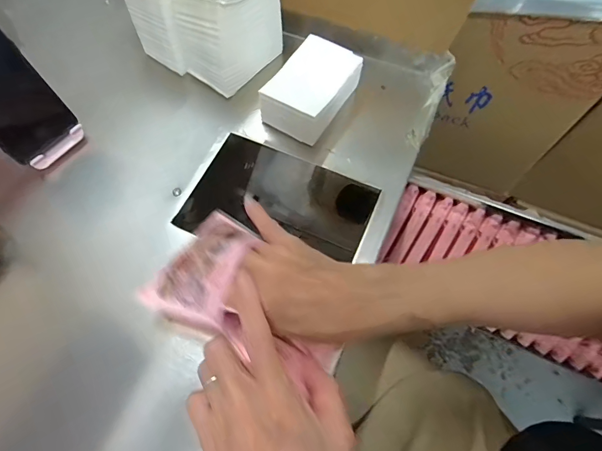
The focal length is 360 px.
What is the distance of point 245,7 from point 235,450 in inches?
15.31

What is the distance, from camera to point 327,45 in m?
0.39

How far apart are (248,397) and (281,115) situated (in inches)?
10.35

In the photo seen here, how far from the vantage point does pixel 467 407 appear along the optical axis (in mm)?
449

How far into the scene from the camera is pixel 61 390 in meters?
0.66

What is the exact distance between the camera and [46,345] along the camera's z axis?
0.65 m

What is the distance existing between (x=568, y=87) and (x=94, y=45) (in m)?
0.64

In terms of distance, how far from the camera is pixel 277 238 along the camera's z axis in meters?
0.32

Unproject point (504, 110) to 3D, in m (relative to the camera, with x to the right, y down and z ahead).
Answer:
(0.302, -0.178, 0.583)

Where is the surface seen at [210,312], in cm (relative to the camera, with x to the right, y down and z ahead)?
(-7.0, 6.5, 27.4)

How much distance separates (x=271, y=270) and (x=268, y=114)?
0.19 meters

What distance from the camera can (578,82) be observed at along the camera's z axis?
0.51 meters

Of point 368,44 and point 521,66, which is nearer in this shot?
point 368,44

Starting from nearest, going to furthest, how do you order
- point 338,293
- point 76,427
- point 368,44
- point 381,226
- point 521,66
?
point 338,293, point 381,226, point 368,44, point 521,66, point 76,427

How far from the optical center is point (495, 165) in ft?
2.31

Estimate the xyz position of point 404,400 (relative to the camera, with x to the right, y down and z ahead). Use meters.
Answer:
(0.116, 0.202, 0.459)

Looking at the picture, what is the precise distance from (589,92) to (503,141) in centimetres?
14.5

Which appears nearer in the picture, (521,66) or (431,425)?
(431,425)

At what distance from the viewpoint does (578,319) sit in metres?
0.30

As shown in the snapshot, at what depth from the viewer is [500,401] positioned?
971 mm

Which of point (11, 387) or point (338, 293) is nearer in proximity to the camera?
point (338, 293)

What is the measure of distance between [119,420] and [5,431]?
8.66 inches

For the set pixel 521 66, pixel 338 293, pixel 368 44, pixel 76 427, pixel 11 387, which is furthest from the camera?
pixel 76 427
